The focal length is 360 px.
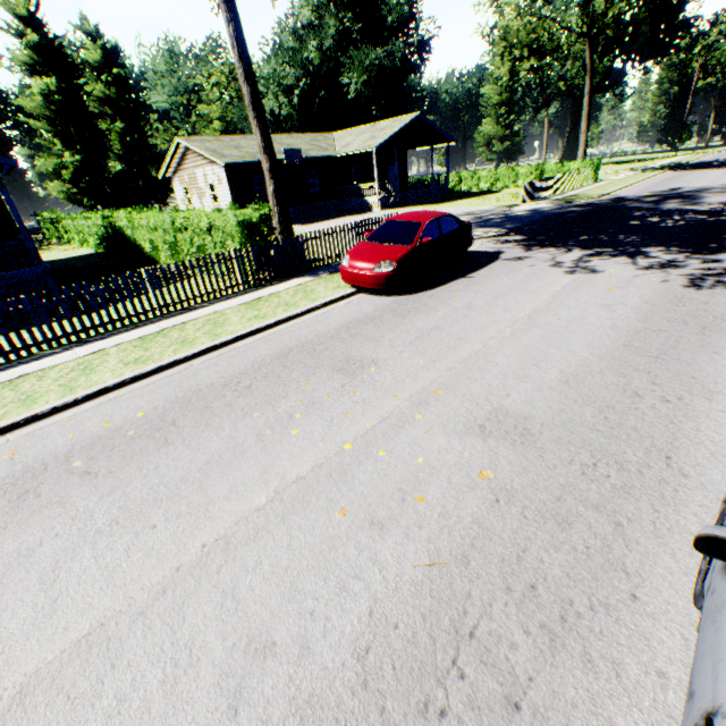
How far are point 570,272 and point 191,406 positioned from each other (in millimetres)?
9461

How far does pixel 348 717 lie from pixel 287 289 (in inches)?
383

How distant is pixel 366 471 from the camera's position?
396cm

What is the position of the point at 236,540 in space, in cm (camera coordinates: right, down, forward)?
(-117, 164, 335)

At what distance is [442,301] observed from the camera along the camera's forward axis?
8.61 m

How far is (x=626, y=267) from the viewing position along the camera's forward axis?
941 cm

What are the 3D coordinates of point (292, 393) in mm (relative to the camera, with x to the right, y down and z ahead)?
(-1093, 463, 5594)

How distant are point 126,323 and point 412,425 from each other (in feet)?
29.0

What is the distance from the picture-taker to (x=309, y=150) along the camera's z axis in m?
29.7

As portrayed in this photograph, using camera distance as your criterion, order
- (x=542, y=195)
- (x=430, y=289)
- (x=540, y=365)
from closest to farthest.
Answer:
1. (x=540, y=365)
2. (x=430, y=289)
3. (x=542, y=195)

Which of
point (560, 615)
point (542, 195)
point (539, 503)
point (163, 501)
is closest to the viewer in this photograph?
point (560, 615)

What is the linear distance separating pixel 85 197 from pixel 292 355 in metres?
57.8

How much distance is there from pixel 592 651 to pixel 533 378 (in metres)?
3.47

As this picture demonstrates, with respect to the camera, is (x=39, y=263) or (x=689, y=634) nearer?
(x=689, y=634)

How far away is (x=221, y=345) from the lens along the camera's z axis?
24.8ft

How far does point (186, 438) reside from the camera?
4848 millimetres

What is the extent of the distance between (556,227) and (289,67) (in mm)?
43906

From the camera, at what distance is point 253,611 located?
2773 millimetres

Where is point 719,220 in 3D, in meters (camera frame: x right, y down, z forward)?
(12.88, -5.14, 13.11)

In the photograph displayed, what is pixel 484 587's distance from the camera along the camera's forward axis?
2758 millimetres

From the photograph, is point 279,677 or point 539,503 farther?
point 539,503

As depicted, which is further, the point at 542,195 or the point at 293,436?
the point at 542,195

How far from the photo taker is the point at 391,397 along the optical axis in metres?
5.18
